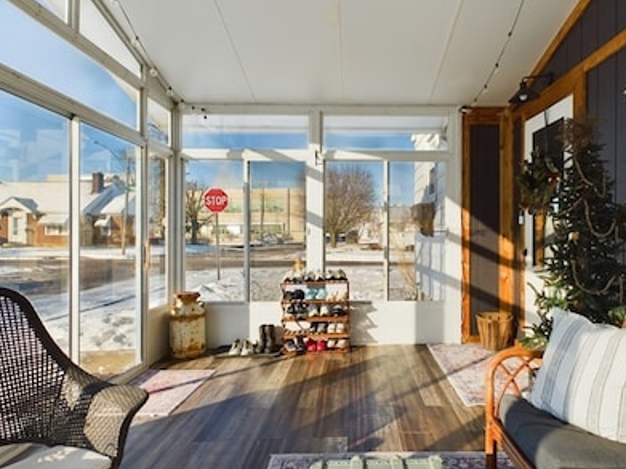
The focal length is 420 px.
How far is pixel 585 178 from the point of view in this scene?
2397 millimetres

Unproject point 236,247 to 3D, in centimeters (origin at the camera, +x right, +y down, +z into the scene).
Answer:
(-88, 13, 522)

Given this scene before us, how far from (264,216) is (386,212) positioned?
146 centimetres

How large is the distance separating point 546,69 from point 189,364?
4.70 metres

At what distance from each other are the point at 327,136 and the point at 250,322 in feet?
7.79

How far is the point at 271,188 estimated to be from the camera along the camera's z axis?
5135mm

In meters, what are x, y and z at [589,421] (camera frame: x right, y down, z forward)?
(1.21, 0.81, 1.74)

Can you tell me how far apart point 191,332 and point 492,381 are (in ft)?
11.1

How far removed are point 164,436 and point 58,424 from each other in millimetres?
1050

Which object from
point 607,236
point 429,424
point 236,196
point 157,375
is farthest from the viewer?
point 236,196

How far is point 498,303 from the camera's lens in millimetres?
4865

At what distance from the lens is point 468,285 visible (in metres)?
4.86

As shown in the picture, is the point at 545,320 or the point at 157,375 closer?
the point at 545,320

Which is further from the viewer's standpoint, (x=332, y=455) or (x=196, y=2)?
(x=196, y=2)

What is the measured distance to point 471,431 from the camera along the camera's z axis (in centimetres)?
279

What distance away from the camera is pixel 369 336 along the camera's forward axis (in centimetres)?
496

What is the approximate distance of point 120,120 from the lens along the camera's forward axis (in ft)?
13.0

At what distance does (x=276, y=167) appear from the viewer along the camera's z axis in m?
5.12

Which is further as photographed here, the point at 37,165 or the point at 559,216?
the point at 37,165

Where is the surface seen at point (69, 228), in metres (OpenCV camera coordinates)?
(-1.73, -0.06, 3.30)

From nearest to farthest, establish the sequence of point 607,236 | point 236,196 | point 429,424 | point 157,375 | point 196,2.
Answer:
1. point 607,236
2. point 429,424
3. point 196,2
4. point 157,375
5. point 236,196

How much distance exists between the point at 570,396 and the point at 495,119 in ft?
12.5

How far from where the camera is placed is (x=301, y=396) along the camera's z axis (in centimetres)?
354
